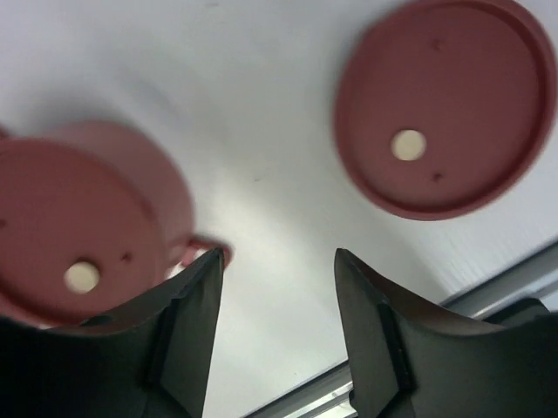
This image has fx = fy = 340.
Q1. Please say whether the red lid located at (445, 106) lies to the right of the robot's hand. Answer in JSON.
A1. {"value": true}

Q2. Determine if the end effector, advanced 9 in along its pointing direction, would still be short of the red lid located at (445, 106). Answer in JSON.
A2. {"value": false}

